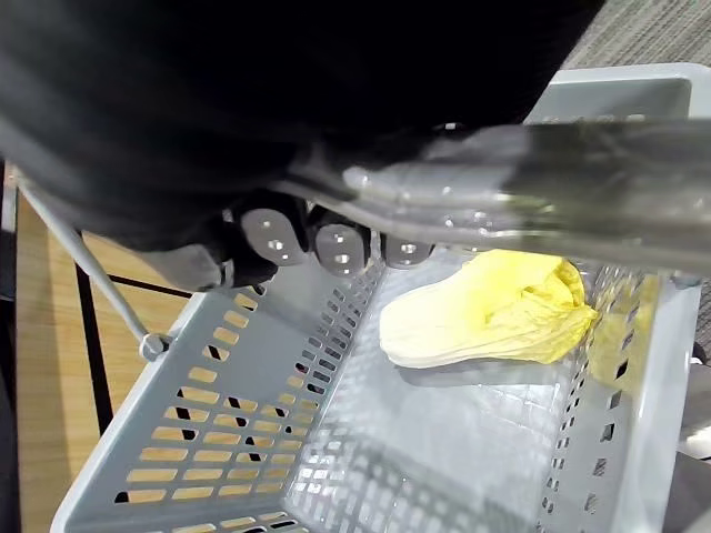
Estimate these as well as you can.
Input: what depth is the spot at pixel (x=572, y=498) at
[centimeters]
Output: 15.0
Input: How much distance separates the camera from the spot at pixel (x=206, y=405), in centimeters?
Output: 22.6
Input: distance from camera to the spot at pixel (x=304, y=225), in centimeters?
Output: 8.4
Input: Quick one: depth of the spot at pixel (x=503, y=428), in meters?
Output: 0.266
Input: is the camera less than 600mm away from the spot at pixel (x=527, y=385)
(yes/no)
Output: yes
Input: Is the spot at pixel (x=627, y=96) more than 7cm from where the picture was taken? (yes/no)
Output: yes
